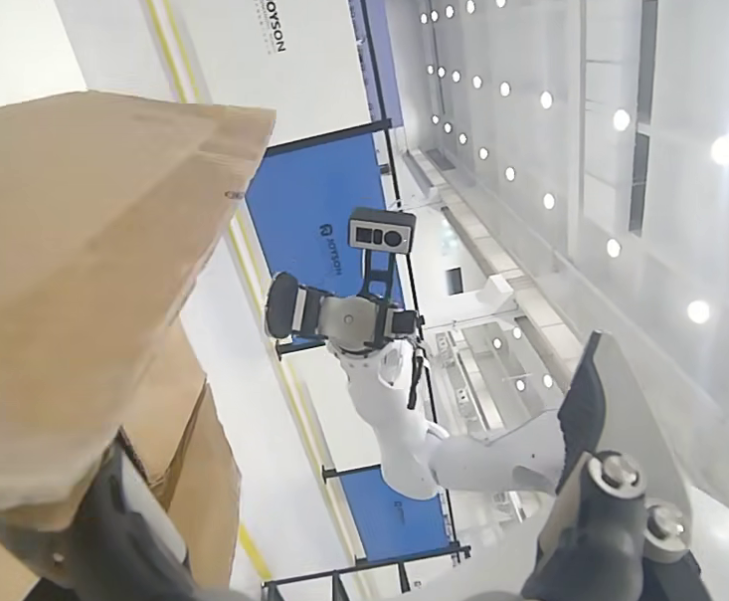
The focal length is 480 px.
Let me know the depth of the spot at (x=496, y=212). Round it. Approximately 725 cm.
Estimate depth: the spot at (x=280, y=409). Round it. Approximately 347 cm.
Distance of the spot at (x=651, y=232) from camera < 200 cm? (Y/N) N.
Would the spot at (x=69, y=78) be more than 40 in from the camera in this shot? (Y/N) N.
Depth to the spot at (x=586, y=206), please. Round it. Approximately 577 cm.
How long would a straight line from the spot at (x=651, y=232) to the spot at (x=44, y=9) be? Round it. Approximately 545 cm.
